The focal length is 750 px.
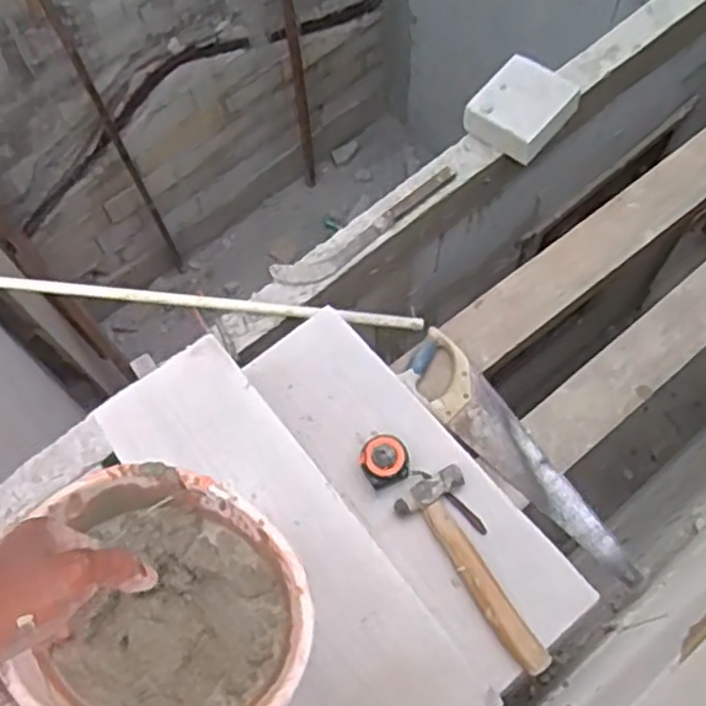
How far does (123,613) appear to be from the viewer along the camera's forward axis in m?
0.697

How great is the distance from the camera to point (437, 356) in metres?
1.344

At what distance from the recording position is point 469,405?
4.289ft

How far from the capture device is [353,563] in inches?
36.87

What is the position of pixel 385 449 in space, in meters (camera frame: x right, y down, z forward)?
(0.048, 0.141, 1.097)

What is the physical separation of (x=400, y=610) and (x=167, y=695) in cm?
35.1

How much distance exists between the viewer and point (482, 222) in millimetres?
2038

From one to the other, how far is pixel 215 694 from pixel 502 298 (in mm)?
958

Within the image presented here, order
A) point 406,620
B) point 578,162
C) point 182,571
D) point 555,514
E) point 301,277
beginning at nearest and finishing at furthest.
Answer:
point 182,571, point 406,620, point 555,514, point 301,277, point 578,162

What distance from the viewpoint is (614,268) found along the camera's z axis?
1420 mm

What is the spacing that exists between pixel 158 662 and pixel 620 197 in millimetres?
1242

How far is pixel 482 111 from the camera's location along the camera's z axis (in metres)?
1.694

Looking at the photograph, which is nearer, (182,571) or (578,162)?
(182,571)

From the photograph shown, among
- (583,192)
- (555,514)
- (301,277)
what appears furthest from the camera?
(583,192)

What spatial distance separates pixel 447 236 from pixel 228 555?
1.378m

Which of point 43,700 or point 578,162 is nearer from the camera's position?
point 43,700

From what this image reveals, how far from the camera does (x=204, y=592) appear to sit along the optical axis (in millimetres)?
706

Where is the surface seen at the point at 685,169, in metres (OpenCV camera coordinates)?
(0.677, -0.374, 1.530)

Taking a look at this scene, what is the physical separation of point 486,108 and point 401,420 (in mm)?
888

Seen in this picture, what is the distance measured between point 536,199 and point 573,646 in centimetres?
133.2

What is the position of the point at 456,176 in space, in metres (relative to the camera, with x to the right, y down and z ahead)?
(0.236, -0.401, 1.707)

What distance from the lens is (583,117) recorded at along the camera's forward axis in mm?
1920

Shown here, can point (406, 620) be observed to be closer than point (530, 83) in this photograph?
Yes
